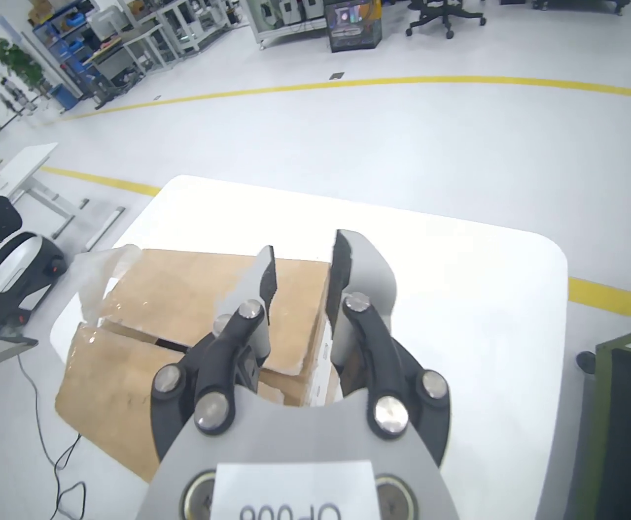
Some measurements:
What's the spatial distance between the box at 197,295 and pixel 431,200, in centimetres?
118.6cm.
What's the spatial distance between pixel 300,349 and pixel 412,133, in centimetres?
159.2cm.
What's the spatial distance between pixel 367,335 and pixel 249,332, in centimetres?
3.9cm.
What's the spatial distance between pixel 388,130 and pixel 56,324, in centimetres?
178.4cm.
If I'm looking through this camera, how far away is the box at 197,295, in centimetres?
28.8cm.
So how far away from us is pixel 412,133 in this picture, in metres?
1.400m.
